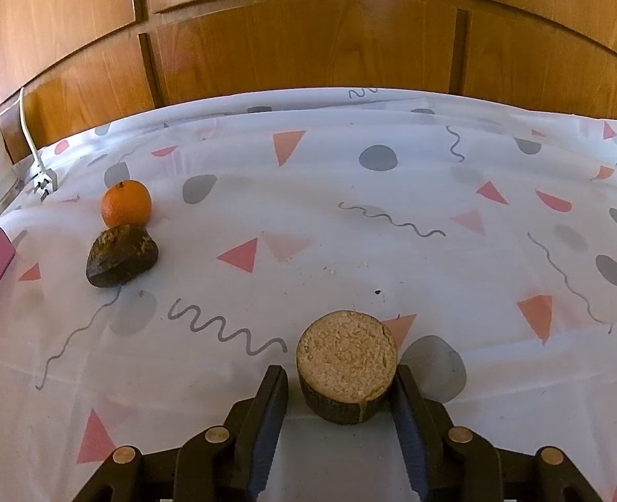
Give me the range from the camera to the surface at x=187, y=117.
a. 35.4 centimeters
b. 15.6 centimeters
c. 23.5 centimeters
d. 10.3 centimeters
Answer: a
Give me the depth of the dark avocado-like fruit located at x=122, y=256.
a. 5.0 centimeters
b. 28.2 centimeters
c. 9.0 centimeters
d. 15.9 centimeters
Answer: d
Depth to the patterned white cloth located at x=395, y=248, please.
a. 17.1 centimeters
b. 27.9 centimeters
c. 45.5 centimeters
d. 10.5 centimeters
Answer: a
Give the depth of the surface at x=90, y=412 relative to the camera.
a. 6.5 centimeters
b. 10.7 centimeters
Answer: b
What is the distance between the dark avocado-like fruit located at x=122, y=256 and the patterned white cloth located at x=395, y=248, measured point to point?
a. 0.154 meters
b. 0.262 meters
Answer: a
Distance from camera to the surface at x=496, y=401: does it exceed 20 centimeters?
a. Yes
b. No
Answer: b
